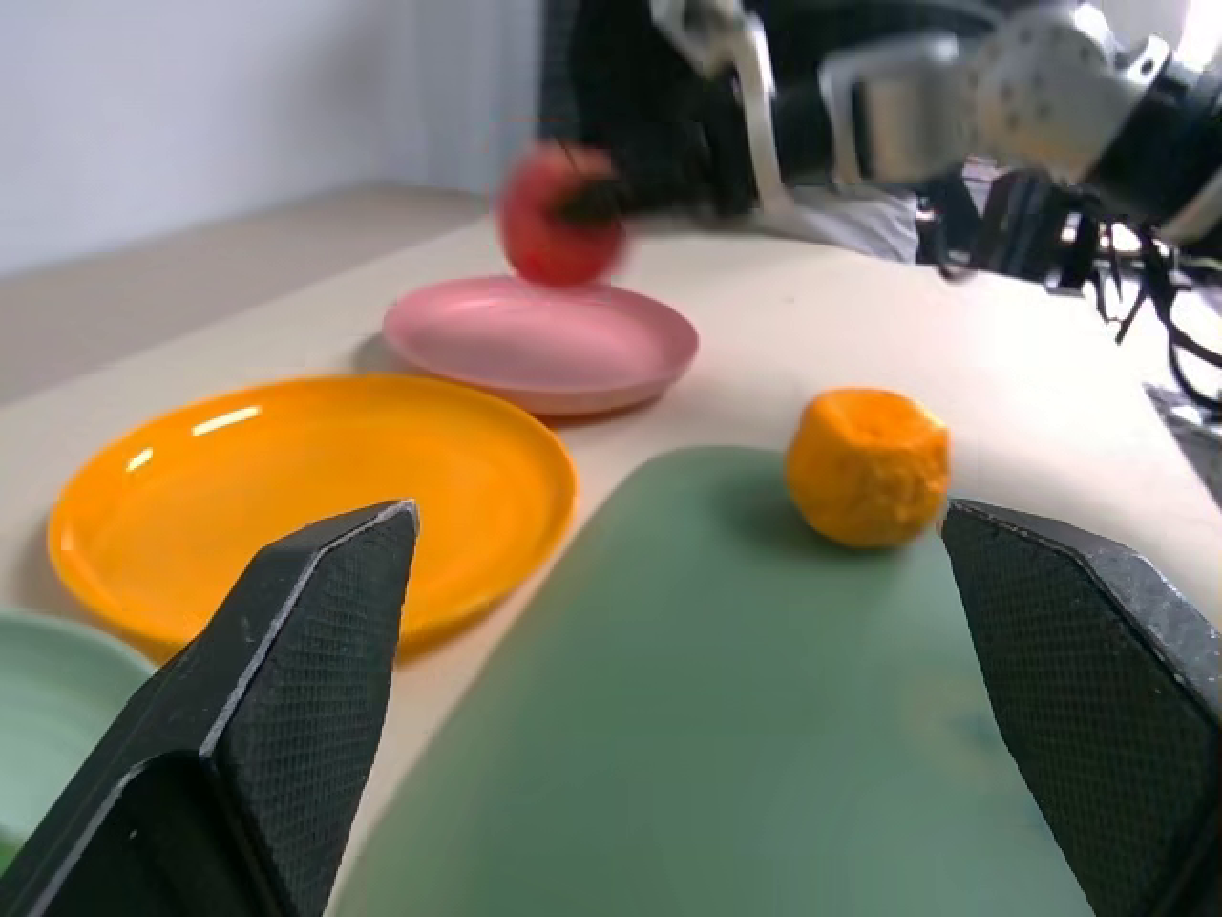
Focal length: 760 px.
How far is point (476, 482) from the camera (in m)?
0.341
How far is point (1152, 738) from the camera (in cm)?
6.2
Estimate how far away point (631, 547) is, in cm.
31.3
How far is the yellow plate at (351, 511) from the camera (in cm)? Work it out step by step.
Real size ≈ 18.9 cm
Edges: (50, 524), (572, 503)
Size in pixels = √((572 − 50)² + (524 − 503)²) = 522 px
Depth = focal length × real size ÷ size in pixels = 760 × 18.9 ÷ 522 = 27.5 cm
